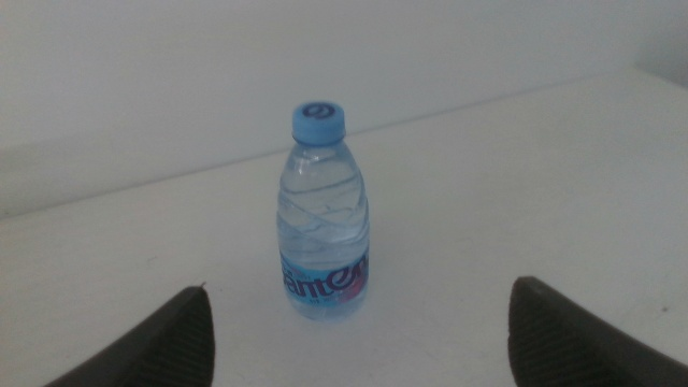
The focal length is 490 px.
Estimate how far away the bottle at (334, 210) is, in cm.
34.2
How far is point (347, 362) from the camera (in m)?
0.351
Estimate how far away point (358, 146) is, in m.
0.591
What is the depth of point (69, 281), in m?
0.416
